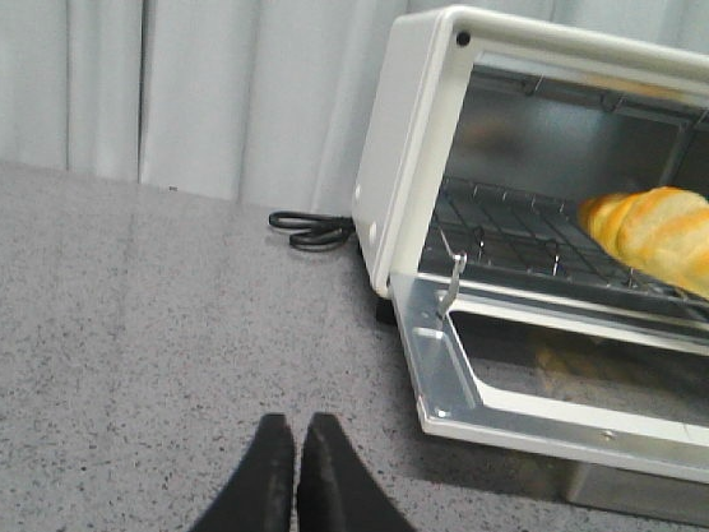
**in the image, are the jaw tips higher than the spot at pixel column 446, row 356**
No

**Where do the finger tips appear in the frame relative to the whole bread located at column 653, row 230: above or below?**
Below

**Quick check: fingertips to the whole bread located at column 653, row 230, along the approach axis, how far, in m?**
~0.267 m

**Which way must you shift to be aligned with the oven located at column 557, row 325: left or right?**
Right

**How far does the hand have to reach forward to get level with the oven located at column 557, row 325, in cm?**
~25.1 cm

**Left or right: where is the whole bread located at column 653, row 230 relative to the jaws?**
Right

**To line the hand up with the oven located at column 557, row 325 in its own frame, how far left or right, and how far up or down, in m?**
0.160 m to the right; 0.089 m down

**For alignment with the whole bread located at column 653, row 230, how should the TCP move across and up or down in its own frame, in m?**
0.215 m to the right; 0.033 m down

